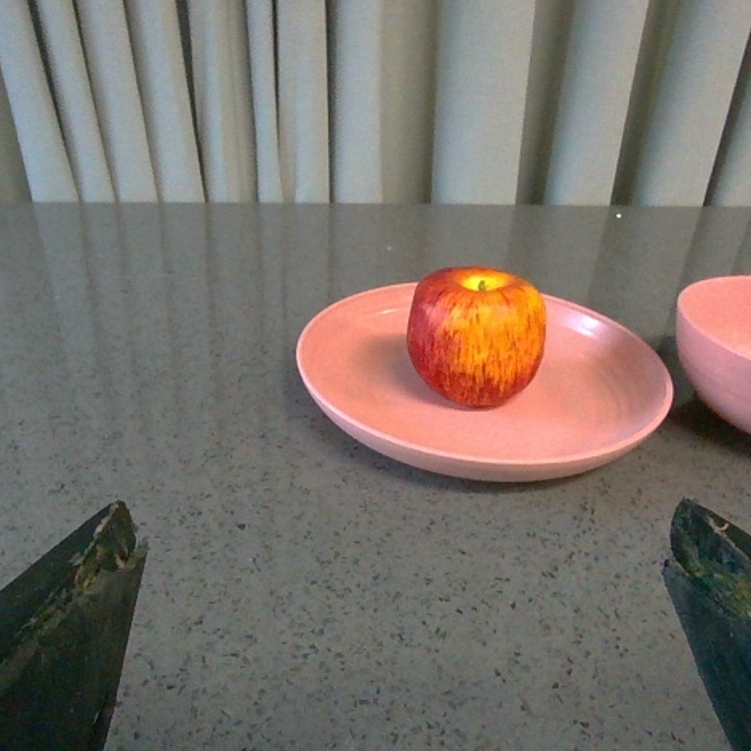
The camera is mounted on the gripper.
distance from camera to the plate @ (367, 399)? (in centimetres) 34.3 cm
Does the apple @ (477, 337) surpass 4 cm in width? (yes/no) yes
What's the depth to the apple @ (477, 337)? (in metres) 0.302 m
